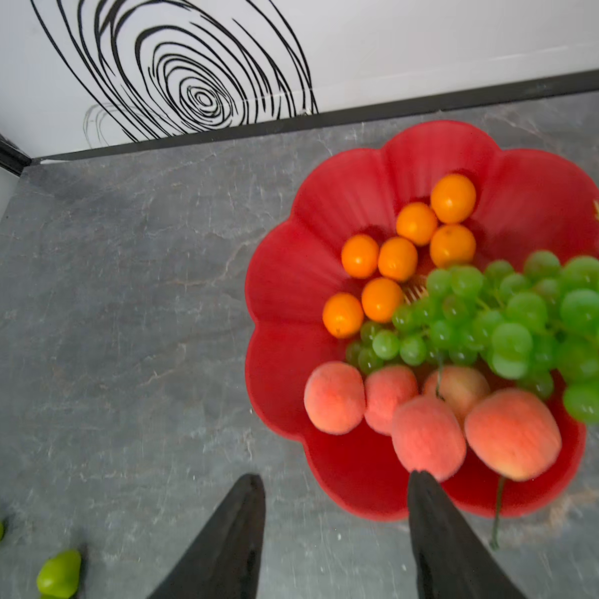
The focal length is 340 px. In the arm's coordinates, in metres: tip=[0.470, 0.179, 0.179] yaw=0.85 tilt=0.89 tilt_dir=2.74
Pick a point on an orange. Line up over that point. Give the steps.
Orange: at (452, 194)
Where the gripper would land: (398, 461)
Error right in the image: about 0.048 m
Error up in the image: about 0.163 m
Image right, in the arm's axes = (cos(yaw), sin(yaw)) = (cos(0.85), sin(0.85)) = (0.660, 0.751)
Image up, in the arm's axes = (-sin(yaw), cos(yaw)) = (-0.751, 0.660)
Move = error right * image right + error up * image up = 0.048 * (0.660, 0.751) + 0.163 * (-0.751, 0.660) = (-0.091, 0.144) m
Goal = tip + move = (0.470, 0.179) + (-0.091, 0.144) = (0.379, 0.323) m
Distance to move = sqrt((-0.091)^2 + 0.144^2) = 0.170 m
Lined up already (within 0.02 m)? 0.170 >= 0.02, so no
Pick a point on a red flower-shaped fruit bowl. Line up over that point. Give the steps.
Red flower-shaped fruit bowl: at (539, 194)
Where the gripper would land: (398, 461)
Error right in the image: about 0.102 m
Error up in the image: about 0.152 m
Image right, in the arm's axes = (cos(yaw), sin(yaw)) = (cos(0.85), sin(0.85)) = (0.660, 0.751)
Image up, in the arm's axes = (-sin(yaw), cos(yaw)) = (-0.751, 0.660)
Move = error right * image right + error up * image up = 0.102 * (0.660, 0.751) + 0.152 * (-0.751, 0.660) = (-0.047, 0.177) m
Goal = tip + move = (0.470, 0.179) + (-0.047, 0.177) = (0.423, 0.356) m
Distance to move = sqrt((-0.047)^2 + 0.177^2) = 0.183 m
Lined up already (within 0.02 m)? 0.183 >= 0.02, so no
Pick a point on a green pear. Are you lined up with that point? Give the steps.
Green pear: at (60, 572)
Where the gripper would land: (398, 461)
Error right in the image: about -0.303 m
Error up in the image: about -0.090 m
Image right, in the arm's axes = (cos(yaw), sin(yaw)) = (cos(0.85), sin(0.85)) = (0.660, 0.751)
Image up, in the arm's axes = (-sin(yaw), cos(yaw)) = (-0.751, 0.660)
Move = error right * image right + error up * image up = -0.303 * (0.660, 0.751) + (-0.090) * (-0.751, 0.660) = (-0.132, -0.287) m
Goal = tip + move = (0.470, 0.179) + (-0.132, -0.287) = (0.338, -0.108) m
Distance to move = sqrt((-0.132)^2 + (-0.287)^2) = 0.316 m
Lined up (within 0.02 m)? 0.316 >= 0.02, so no
